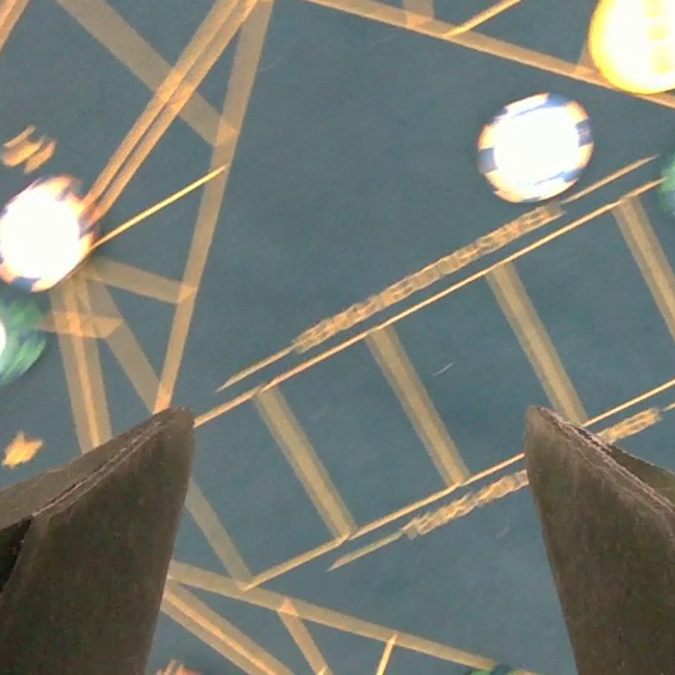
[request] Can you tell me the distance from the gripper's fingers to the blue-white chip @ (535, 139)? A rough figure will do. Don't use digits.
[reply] eighteen centimetres
